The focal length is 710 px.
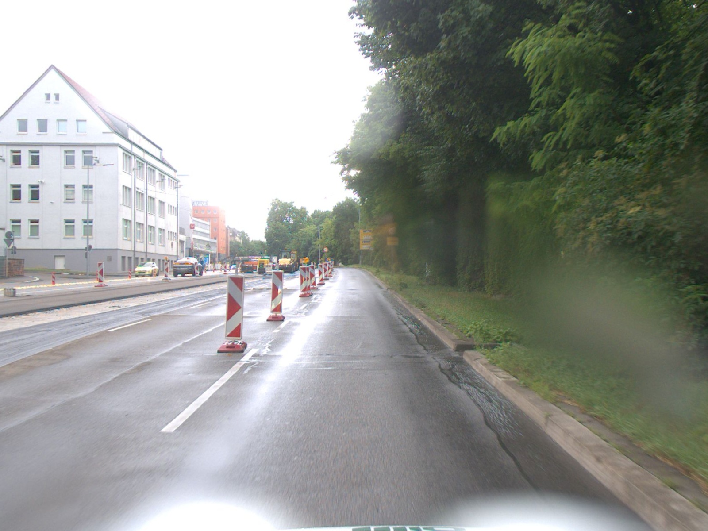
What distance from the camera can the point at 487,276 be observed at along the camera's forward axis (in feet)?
91.0

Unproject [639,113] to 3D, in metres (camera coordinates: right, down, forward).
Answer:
(4.84, -2.45, 11.98)

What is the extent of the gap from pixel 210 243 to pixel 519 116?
653 centimetres

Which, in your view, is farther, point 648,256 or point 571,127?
point 571,127

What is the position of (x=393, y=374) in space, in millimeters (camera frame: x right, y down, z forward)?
(552, 1444, 9947)

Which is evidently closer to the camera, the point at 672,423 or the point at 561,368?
the point at 672,423

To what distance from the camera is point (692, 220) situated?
8.07 meters

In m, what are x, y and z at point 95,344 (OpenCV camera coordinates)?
(-4.71, 1.38, 13.15)

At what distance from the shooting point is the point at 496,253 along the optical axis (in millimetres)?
26405

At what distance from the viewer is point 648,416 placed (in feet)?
19.0

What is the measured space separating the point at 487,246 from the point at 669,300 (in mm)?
18644

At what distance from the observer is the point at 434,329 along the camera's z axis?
52.3ft

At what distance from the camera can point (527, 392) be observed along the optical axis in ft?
25.6

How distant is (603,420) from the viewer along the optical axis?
21.2 ft

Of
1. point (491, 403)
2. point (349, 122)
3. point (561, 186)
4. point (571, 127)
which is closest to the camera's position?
point (491, 403)

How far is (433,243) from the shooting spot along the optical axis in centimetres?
3395

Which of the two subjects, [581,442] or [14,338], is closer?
[581,442]

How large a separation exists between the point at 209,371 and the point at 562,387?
4994mm

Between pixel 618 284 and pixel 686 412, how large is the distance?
3.50 metres

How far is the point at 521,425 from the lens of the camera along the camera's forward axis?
22.3 ft

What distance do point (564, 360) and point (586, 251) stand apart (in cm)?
158

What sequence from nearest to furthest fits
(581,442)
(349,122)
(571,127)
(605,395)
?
(581,442) → (605,395) → (571,127) → (349,122)

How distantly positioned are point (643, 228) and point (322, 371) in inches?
185
